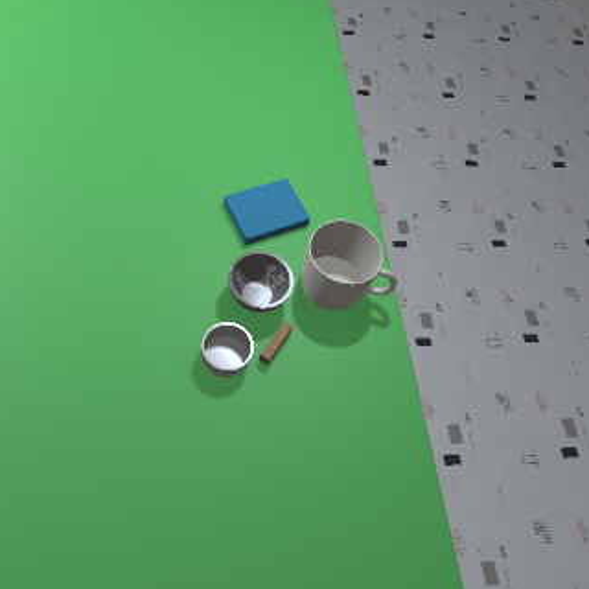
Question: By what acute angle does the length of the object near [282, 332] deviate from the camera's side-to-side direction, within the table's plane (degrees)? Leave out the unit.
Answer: 59

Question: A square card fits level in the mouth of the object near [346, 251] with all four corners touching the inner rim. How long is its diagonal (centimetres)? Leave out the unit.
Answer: 9.3

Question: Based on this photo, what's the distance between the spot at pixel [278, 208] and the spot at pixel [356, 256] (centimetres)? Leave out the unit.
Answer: 13.1

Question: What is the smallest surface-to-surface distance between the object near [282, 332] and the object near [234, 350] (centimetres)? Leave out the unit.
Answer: 1.1

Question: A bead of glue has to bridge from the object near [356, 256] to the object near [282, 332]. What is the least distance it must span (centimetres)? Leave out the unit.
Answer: 5.3

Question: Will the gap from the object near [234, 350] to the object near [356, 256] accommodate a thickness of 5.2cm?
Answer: Yes.

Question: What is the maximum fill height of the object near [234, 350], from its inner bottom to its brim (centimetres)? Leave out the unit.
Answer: 2.9

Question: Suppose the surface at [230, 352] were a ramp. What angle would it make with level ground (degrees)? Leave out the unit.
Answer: 0

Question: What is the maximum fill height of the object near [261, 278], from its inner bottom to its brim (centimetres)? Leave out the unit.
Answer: 4.2

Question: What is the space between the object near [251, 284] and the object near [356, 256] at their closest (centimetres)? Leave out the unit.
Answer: 1.8

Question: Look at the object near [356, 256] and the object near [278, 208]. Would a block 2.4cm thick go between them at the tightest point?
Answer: Yes.

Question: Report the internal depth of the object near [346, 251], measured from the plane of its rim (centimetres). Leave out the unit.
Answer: 8.0

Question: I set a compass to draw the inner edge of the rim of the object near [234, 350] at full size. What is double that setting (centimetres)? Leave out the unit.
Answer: 5.8

